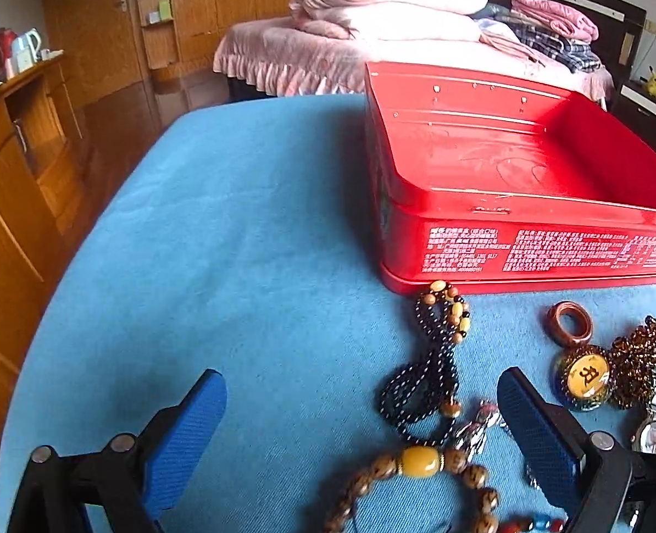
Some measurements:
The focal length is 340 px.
The direct distance between the point at [481, 161] and the blue-covered table seen at [230, 252] works out to 22.1 cm.
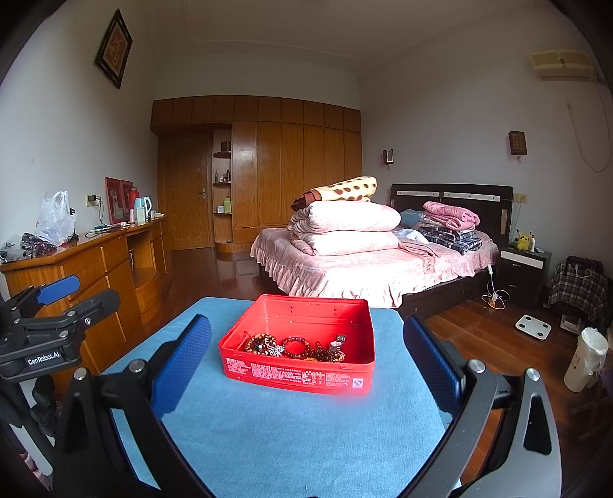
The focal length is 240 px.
The direct distance between the blue-covered desk seen at [291, 432] and the point at [136, 145] works out to 342.1 cm.
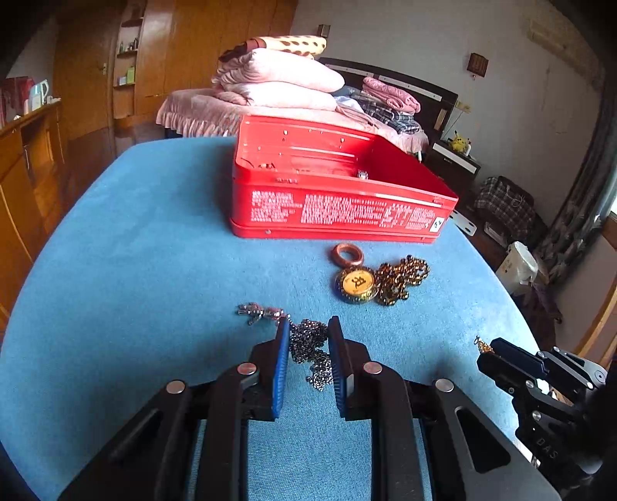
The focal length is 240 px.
The direct distance between the point at [307, 152] and the open red tin box seen at [339, 208] works out to 22.4 cm.
